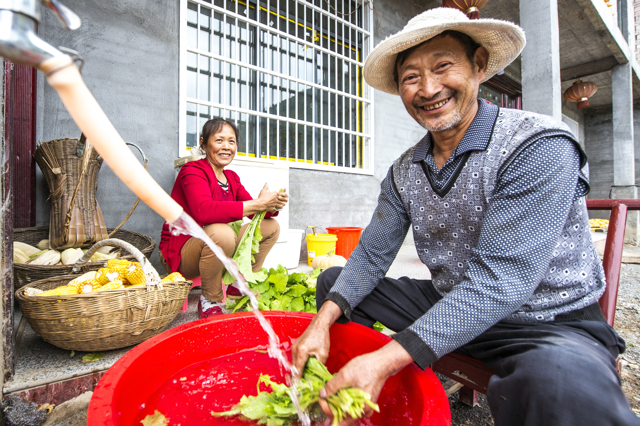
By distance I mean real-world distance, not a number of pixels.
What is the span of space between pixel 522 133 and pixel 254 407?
4.42 feet

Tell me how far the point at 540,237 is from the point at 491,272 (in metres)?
0.18

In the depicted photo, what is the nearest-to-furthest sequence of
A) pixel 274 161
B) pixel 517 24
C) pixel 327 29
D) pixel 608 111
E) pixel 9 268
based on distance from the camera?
1. pixel 9 268
2. pixel 274 161
3. pixel 327 29
4. pixel 517 24
5. pixel 608 111

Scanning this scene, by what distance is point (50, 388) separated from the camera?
141 centimetres

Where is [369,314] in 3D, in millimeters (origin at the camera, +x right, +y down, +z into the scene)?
(233, 480, 1513)

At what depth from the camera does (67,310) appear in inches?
57.3

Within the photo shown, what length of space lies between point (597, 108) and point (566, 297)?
612 inches

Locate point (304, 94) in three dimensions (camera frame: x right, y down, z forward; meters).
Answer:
(-0.24, -1.76, 4.79)

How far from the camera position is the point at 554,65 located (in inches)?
140

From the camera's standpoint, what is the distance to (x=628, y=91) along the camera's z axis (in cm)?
759

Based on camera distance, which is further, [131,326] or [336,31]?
[336,31]

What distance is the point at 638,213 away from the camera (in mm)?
7551

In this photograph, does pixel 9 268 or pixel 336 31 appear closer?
pixel 9 268

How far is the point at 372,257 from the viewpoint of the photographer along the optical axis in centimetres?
148

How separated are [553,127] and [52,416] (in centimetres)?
229

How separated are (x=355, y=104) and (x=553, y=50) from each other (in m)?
2.71

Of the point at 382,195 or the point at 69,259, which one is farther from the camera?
the point at 69,259

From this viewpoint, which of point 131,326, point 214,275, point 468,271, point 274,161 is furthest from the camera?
point 274,161

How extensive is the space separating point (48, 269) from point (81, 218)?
587 millimetres

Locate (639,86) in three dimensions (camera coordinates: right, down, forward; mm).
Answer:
(9569, -3781, 9594)

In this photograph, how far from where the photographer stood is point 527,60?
3748 millimetres

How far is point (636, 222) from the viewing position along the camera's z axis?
7383 mm

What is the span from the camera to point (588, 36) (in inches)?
266
